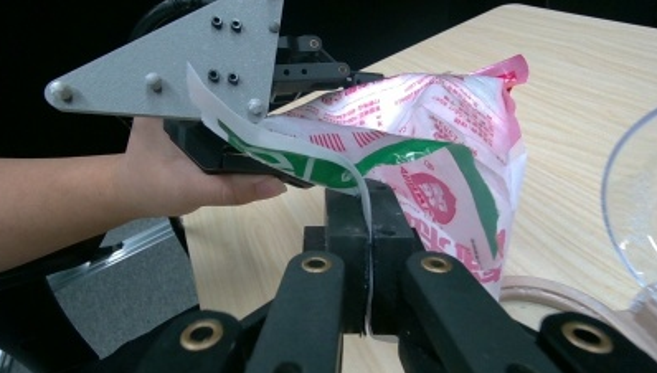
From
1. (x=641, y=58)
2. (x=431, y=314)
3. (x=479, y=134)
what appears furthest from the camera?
(x=641, y=58)

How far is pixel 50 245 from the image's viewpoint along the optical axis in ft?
0.856

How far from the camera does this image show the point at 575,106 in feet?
1.209

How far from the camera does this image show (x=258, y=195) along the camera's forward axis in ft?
0.642

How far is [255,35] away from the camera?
0.442 feet

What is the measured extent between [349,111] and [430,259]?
13.4cm

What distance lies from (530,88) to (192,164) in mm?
384

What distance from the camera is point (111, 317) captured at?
111.0 centimetres

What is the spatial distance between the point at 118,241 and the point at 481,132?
150.3 centimetres

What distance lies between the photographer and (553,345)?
0.178 ft

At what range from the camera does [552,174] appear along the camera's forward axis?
313mm

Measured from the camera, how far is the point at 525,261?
26.1 centimetres

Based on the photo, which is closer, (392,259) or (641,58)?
(392,259)

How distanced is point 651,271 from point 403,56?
1.552 feet

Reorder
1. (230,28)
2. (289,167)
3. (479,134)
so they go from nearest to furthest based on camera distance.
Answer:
(289,167), (230,28), (479,134)

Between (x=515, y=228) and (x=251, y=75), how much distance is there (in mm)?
243

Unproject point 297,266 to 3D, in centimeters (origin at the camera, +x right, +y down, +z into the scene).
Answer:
(-0.6, 1.6, 7.1)

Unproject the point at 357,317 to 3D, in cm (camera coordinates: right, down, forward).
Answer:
(0.7, 3.0, 8.1)

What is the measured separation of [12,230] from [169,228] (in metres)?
1.180

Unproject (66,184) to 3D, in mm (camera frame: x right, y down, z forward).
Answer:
(-180, -2, 243)

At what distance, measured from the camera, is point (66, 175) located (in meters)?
0.245

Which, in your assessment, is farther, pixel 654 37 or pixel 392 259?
pixel 654 37

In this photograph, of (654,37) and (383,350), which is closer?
(383,350)
